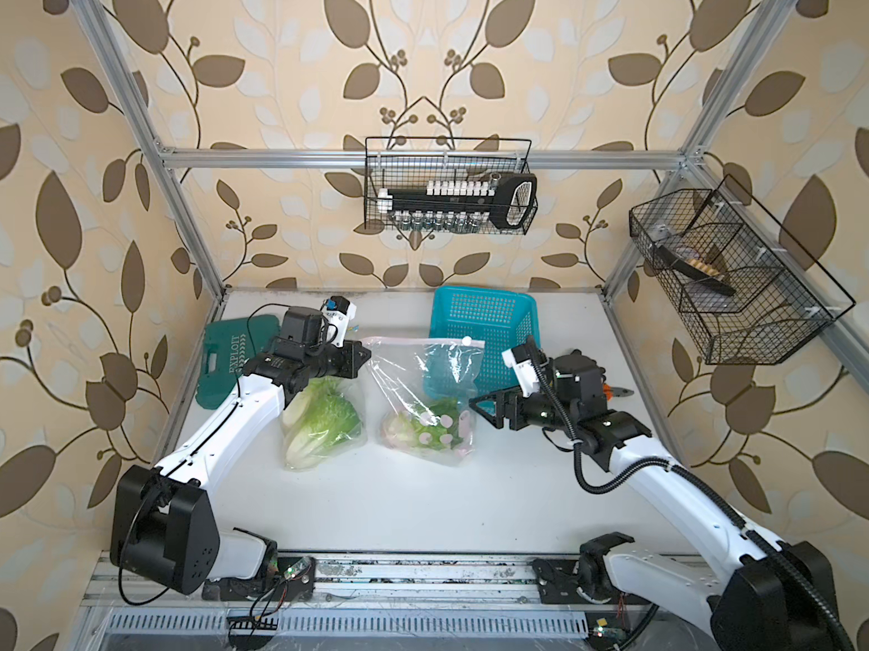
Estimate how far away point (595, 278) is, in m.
1.232
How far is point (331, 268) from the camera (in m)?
1.208
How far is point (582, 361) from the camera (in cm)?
64.3
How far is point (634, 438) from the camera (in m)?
0.563
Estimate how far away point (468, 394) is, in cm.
77.6
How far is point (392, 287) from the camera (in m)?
1.263
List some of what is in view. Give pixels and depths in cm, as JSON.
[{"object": "clear blue-zip zipper bag", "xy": [336, 433], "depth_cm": 85.0}, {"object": "dark tool in right basket", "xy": [664, 254], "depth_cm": 77.3}, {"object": "socket set black holder", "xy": [508, 199], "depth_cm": 84.9}]
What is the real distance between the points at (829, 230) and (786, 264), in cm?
7.0
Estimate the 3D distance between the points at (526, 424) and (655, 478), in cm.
23.5
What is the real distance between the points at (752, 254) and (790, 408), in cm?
27.5
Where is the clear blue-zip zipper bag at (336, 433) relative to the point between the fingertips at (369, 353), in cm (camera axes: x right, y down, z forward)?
-6.9, 16.8, 2.2
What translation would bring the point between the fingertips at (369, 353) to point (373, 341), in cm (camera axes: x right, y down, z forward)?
0.7, -2.5, 0.1
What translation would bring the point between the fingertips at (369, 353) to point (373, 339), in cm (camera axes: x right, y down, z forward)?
0.8, -2.8, -0.1
